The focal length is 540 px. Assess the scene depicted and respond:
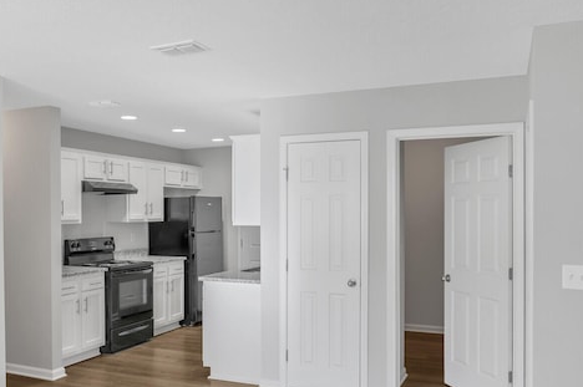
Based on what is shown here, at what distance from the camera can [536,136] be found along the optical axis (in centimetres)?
296

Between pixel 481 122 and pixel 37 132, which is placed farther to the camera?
pixel 37 132

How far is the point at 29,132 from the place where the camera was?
4.99 m

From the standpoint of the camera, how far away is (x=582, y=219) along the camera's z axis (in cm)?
286

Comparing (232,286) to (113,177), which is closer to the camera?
(232,286)

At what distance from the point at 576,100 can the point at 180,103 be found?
10.3 feet

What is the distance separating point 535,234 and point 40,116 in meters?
4.25

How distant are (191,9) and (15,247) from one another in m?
3.47

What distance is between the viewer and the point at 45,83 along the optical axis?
4.07m

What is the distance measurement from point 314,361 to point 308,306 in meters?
0.46

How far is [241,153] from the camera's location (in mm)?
5034

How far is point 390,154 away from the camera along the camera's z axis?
424 centimetres

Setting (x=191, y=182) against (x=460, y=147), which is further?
(x=191, y=182)

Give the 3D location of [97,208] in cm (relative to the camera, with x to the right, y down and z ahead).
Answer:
(-240, 18, 654)

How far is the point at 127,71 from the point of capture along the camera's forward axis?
3.72 meters

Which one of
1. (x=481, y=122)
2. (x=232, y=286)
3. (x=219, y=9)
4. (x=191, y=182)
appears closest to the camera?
(x=219, y=9)

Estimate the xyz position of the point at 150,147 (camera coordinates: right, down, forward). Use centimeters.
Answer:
(-199, -65, 751)

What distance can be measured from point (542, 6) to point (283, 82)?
189 cm

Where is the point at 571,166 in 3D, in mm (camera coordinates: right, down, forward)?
(1448, -139, 2897)

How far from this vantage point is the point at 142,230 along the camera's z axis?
24.1ft

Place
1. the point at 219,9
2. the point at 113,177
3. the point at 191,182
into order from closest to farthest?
the point at 219,9
the point at 113,177
the point at 191,182

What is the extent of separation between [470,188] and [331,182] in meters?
1.11

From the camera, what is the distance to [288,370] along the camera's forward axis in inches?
178
